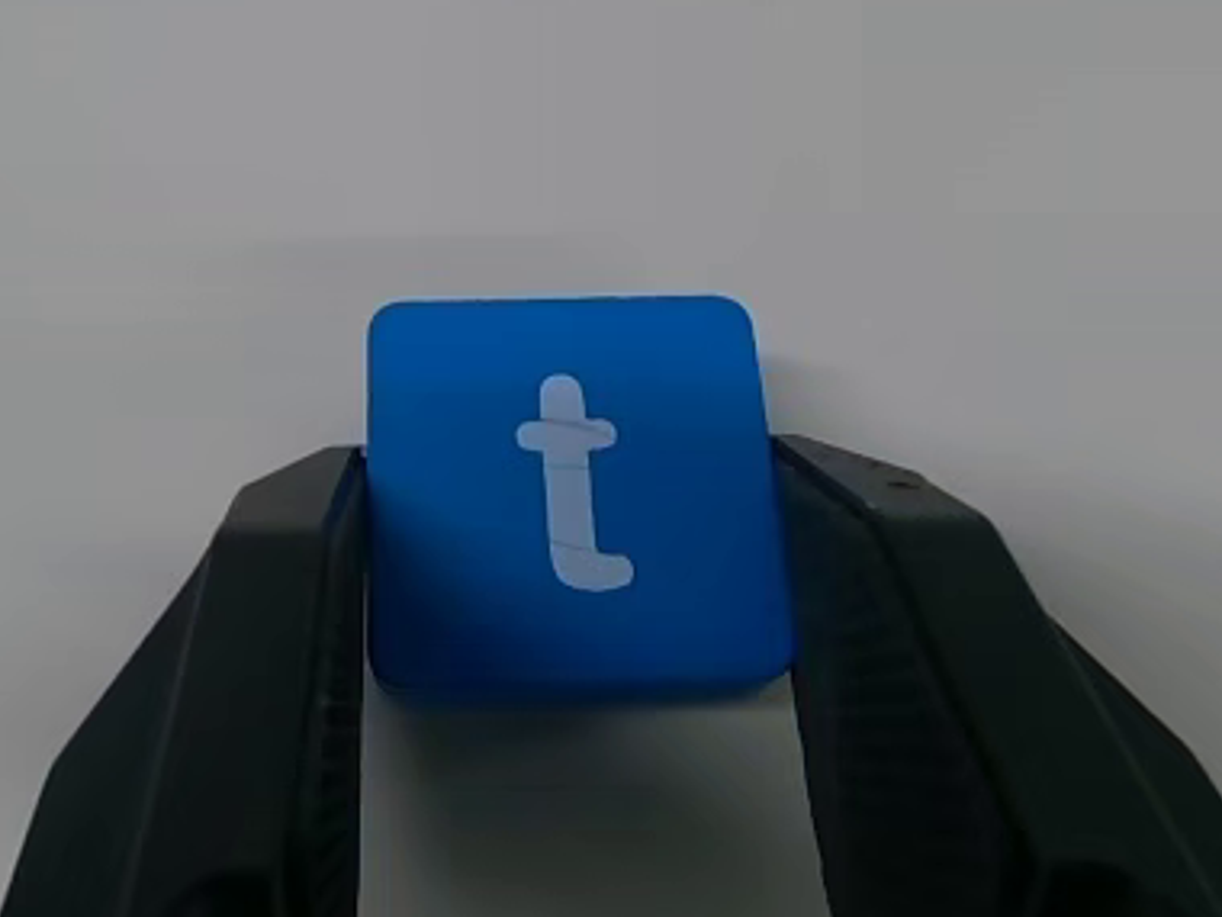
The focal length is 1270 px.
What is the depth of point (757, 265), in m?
0.12
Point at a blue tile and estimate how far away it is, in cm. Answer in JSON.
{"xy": [567, 455], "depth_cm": 9.5}
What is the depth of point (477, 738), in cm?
10.5
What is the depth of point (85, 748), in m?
0.07
